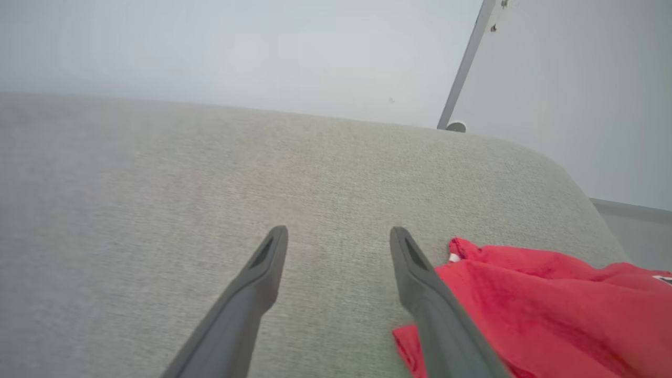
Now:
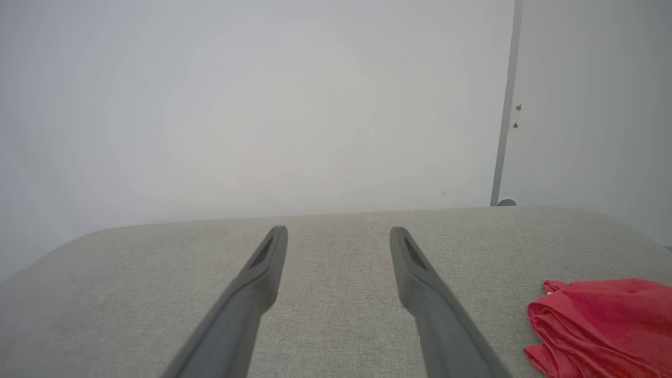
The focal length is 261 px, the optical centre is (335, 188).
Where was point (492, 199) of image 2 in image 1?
[441, 118]
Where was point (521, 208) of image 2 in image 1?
[466, 136]
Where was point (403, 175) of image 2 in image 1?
[344, 71]
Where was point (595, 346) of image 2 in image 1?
hidden
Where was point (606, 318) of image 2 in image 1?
[508, 311]
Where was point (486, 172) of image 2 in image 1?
[442, 85]
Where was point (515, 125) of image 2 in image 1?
[494, 27]
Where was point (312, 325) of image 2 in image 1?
[131, 267]
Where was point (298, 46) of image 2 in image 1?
out of view
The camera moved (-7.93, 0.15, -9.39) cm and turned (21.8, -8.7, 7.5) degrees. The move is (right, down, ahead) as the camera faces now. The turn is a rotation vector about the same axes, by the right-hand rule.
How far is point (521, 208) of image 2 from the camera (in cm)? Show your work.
Match in image 1: (466, 136)
Lens distortion: small
Without the rotation = (466, 136) rotated by (-21.8, 8.7, -7.5) degrees = (516, 215)
Disparity in y = 215 - 208 = 7 px, too small to triangulate
Depth by eye: about 41.2 cm
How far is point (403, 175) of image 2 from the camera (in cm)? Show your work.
Match in image 1: (344, 71)
Lens distortion: small
Without the rotation = (344, 71) rotated by (-21.8, 8.7, -7.5) degrees = (374, 174)
Disparity in x = 374 - 403 = -29 px
Pixels from centre = 374 - 335 = 39 px
Depth = (focal length * move right - pixels from centre * move ahead) / disparity = (261 * (-7.93) - 39 * (-9.39)) / (-29) = (-2069.73 - (-366.21)) / (-29) = -1703.52 / (-29) = 58.7 cm
